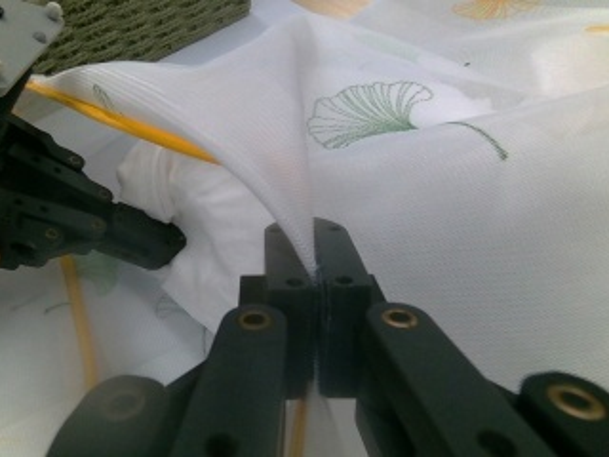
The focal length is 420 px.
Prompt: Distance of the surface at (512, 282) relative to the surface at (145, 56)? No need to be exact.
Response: About 30cm.

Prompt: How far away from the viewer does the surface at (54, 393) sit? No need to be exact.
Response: About 18cm.

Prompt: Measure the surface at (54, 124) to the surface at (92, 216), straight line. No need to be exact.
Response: About 15cm.

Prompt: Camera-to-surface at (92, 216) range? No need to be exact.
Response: About 18cm.

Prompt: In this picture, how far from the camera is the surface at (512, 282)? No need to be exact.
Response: About 20cm.

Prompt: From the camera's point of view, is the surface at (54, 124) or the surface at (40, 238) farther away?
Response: The surface at (54, 124).

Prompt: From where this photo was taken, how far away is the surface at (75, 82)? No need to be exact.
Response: About 15cm.

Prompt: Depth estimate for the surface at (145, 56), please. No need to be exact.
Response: About 32cm.

